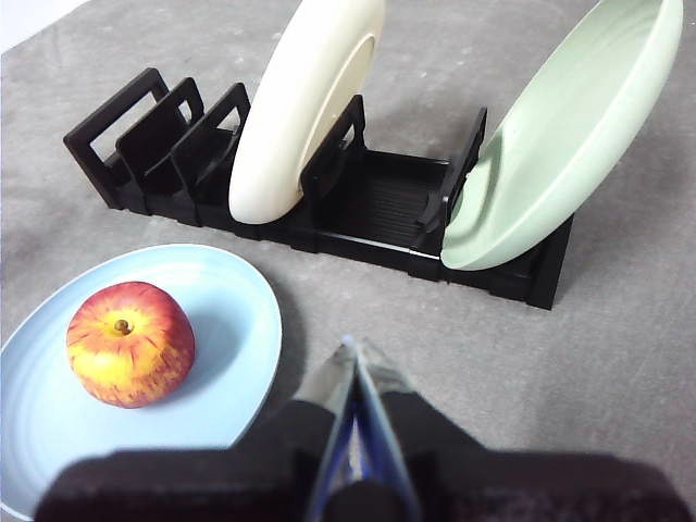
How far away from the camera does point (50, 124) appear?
59.4cm

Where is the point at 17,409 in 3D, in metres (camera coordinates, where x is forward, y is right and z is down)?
(0.326, -0.225, 0.100)

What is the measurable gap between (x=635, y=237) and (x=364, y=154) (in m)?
0.225

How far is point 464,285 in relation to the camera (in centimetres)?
35.5

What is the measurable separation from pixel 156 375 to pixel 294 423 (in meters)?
0.230

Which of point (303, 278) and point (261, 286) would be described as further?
point (303, 278)

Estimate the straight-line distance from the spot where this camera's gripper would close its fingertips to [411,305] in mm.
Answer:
221

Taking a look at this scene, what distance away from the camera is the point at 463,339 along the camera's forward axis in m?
0.327

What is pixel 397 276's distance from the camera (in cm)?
36.9

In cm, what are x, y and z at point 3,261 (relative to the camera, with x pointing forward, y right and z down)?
(44.3, -31.8, 0.2)

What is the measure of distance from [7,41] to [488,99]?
30.29 inches

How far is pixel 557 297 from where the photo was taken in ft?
1.107

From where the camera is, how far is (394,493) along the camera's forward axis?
76 mm

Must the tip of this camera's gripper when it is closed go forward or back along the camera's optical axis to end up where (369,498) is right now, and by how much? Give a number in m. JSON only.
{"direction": "back", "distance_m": 0.062}

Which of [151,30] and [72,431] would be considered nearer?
[72,431]

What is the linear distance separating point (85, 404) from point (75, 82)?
508mm

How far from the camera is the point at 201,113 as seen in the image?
48.9 cm

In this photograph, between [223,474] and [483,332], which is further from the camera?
[483,332]

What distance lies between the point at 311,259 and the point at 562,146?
199 millimetres

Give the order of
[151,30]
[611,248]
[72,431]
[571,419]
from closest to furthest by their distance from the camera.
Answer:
[571,419], [72,431], [611,248], [151,30]

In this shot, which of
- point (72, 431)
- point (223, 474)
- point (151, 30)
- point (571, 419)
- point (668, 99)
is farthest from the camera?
point (151, 30)

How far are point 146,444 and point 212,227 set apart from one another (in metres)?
0.190

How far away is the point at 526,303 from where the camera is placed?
1.103ft

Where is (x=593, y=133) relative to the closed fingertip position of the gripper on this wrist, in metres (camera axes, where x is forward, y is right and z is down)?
(0.076, 0.101, -0.080)

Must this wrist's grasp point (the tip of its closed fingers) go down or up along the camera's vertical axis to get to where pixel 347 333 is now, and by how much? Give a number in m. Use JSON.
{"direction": "down", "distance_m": 0.026}

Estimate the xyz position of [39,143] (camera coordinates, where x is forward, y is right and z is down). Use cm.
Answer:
(56.9, -36.6, -13.5)

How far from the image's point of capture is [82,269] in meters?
0.424
